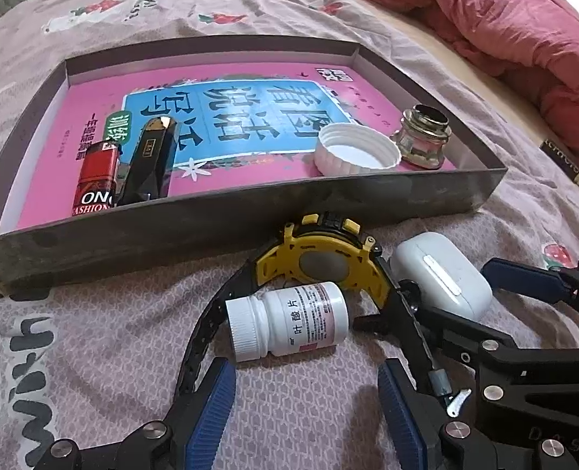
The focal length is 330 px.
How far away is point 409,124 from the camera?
20.5 cm

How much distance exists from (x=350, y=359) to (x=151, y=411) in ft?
0.272

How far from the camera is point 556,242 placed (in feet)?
0.677

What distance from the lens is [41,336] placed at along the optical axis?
0.107 m

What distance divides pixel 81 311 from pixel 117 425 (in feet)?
0.170

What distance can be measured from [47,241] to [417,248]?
0.173m

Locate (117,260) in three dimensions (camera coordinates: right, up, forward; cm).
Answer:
(-7.5, -0.9, 13.2)

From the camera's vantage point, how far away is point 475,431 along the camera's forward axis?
0.064 metres

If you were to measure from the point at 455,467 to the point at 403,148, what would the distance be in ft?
0.653

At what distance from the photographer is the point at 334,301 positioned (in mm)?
128

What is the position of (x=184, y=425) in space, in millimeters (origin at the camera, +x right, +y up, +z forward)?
(-29, -49, 74)

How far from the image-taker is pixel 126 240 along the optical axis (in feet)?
0.411

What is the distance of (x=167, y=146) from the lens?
158 millimetres

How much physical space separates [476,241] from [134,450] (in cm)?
21.1

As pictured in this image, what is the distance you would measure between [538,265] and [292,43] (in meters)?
0.294

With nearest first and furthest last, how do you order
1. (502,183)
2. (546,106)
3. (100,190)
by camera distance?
1. (100,190)
2. (502,183)
3. (546,106)

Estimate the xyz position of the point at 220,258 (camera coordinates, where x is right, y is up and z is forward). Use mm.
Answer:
(-32, -10, 150)

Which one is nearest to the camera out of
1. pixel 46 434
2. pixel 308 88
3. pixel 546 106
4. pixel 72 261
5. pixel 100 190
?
pixel 46 434

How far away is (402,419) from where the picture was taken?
79mm

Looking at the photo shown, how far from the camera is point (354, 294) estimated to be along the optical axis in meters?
0.150

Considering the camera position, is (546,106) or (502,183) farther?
(546,106)

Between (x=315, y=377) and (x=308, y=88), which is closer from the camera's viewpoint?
(x=315, y=377)
